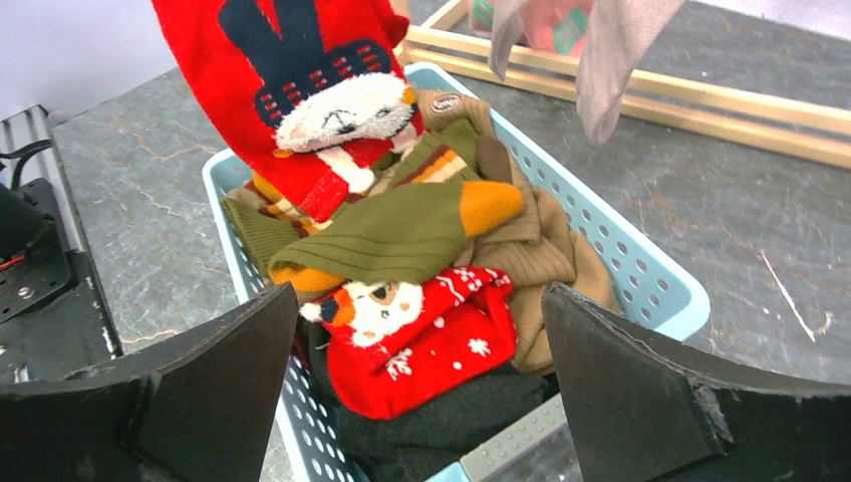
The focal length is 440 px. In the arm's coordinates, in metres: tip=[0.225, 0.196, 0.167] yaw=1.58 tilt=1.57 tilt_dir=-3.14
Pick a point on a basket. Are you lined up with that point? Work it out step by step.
Basket: pixel (643, 273)
Where the gripper would land if it went straight down: (448, 395)
Gap right in the picture ≈ 0.113 m
Gap up in the picture ≈ 0.056 m
Picture right, in the arm's axes = (cos(yaw), sin(yaw)) = (cos(1.58), sin(1.58)) = (-0.009, 1.000)
Picture up, in the arm's axes = (-sin(yaw), cos(yaw)) = (-1.000, -0.009)
Move = gap right · picture right + gap up · picture up = 0.113 · (-0.009, 1.000) + 0.056 · (-1.000, -0.009) = (-0.057, 0.112) m
Goal = tip + move = (0.225, 0.196) + (-0.057, 0.112) = (0.168, 0.308) m
Distance to move = √((-0.057)² + 0.112²) = 0.126 m
Lined up (within 0.02 m)? 0.126 ≥ 0.02, so no
